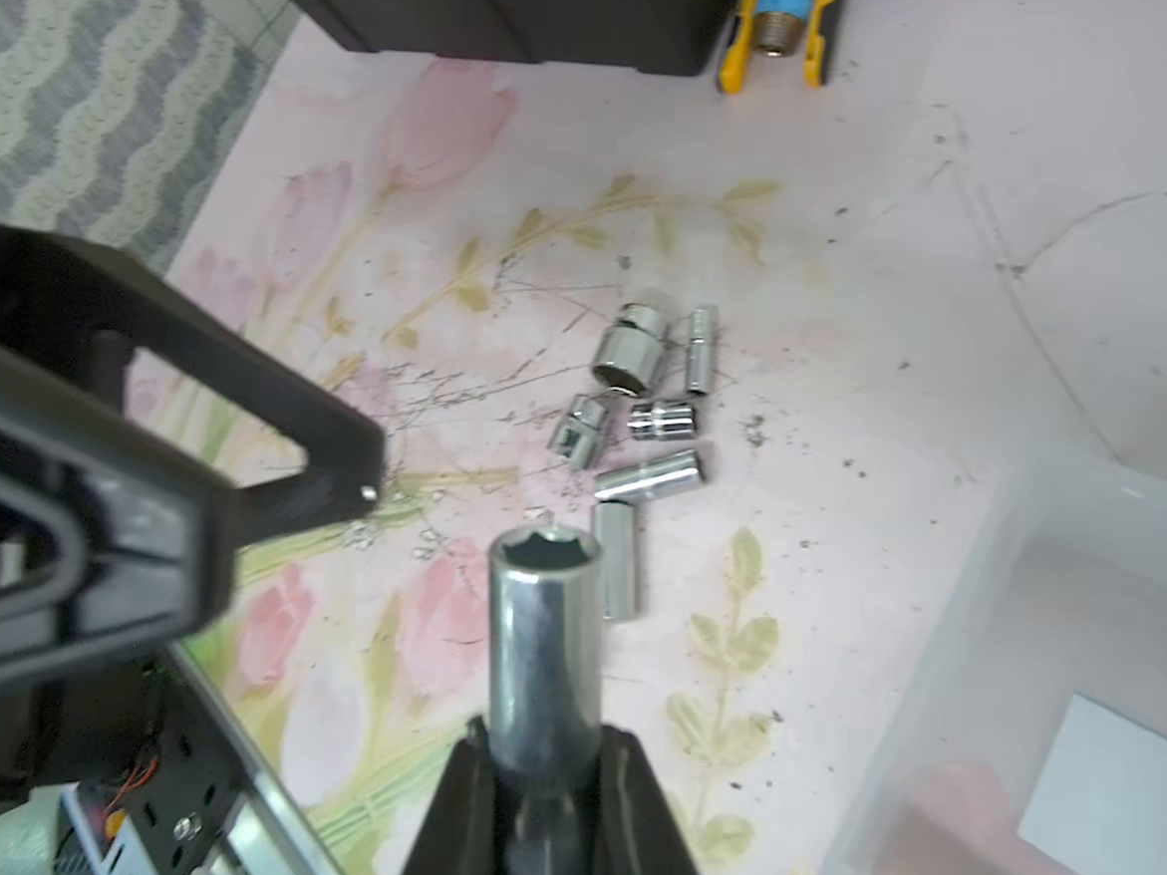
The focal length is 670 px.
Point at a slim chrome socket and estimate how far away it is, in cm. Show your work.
Position in the image: (670, 473)
Edge pixels: (594, 496), (700, 466)
Apparent size = sqrt((700 - 594)^2 + (496 - 466)^2) = 110 px
Actual size: about 4.9 cm
Depth = focal length * actual size / apparent size = 670 * 4.9 / 110 = 29.8 cm
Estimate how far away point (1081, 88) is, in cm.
26.6
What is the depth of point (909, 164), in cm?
29.1
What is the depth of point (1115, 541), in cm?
21.9
